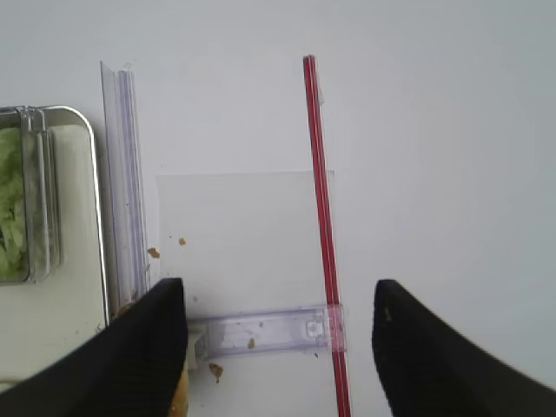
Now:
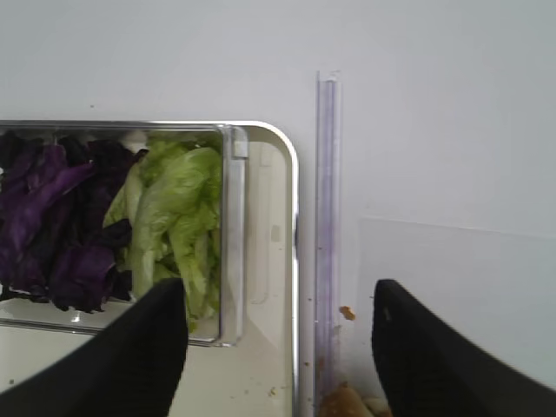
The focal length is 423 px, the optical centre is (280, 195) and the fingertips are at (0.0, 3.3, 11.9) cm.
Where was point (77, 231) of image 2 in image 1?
out of view
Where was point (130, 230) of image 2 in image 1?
out of view
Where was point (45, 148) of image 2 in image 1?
out of view
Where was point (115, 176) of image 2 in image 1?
out of view
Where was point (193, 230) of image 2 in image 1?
[7, 196]
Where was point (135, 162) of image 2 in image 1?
out of view
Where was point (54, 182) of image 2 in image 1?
out of view
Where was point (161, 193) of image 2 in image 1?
out of view
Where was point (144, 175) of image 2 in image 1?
out of view
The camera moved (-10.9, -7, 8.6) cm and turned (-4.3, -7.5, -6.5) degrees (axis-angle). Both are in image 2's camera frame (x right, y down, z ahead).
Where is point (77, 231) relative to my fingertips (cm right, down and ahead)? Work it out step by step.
Same point in image 1: out of view, so can't triangulate
Estimated depth ≈ 30.6 cm
Right of the camera ≈ -14.5 cm
Down from the camera ≈ 2.6 cm
From the fingertips = (right, down, depth) - fingertips = (-14.5, 2.6, 30.6) - (0.0, 3.3, 11.9) = (-14.5, -0.7, 18.7) cm
If I closed now, would that point be between the fingertips? no
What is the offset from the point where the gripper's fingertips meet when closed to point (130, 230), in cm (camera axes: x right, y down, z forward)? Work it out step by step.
Same point in image 1: out of view, so can't triangulate
Estimated depth ≈ 29.5 cm
Right of the camera = (x - centre x) * depth / focal length = (130 - 280) * 29.5 / 423 = -10.5 cm
Down from the camera = (y - centre y) * depth / focal length = (230 - 195) * 29.5 / 423 = 2.4 cm
From the fingertips = (right, down, depth) - fingertips = (-10.5, 2.4, 29.5) - (0.0, 3.3, 11.9) = (-10.5, -0.9, 17.6) cm
If I closed now, would that point be between the fingertips? no
